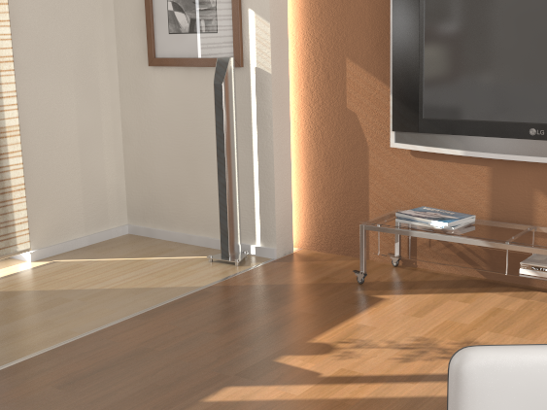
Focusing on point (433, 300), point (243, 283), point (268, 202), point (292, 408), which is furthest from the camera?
point (268, 202)

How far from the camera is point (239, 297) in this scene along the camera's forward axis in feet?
14.2

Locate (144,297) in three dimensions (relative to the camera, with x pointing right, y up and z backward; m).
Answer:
(-0.66, -0.47, -4.39)

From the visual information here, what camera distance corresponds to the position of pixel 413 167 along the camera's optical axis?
15.3ft

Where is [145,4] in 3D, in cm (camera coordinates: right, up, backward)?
(-78, 122, -525)

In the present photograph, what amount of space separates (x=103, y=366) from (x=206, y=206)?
75.3 inches

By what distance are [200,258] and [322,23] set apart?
153 cm

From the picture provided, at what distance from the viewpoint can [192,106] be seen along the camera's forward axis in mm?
5205

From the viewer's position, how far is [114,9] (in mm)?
5447

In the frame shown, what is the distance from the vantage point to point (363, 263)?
4.46 metres

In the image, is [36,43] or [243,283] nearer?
[243,283]

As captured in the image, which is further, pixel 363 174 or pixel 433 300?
pixel 363 174

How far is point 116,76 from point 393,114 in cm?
193

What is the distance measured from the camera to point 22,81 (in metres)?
4.95

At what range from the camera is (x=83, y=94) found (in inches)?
209

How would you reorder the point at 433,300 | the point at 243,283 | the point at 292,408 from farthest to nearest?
the point at 243,283 → the point at 433,300 → the point at 292,408

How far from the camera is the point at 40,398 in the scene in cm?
323

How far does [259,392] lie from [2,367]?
110 cm

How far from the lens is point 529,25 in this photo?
13.3 ft

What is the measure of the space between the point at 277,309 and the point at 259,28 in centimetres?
162

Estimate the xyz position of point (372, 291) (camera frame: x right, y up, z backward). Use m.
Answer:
(0.50, -0.44, -4.38)

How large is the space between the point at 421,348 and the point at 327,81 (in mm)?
1851

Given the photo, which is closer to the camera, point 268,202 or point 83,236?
point 268,202
